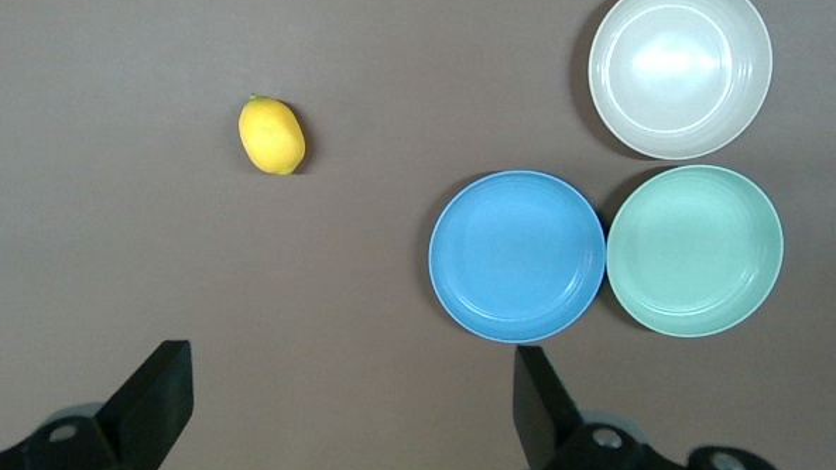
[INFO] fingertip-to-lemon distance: 16 inches.
